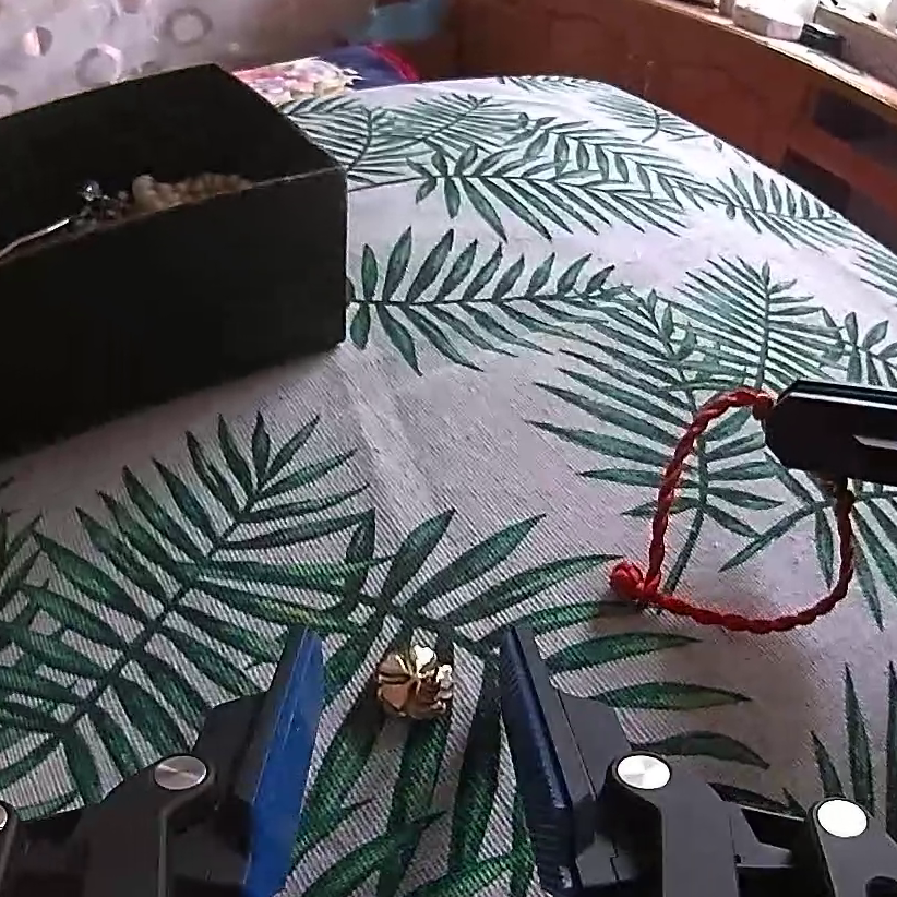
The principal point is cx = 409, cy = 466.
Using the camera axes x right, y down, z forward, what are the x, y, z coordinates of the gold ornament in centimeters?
(0.1, 4.0, 12.4)
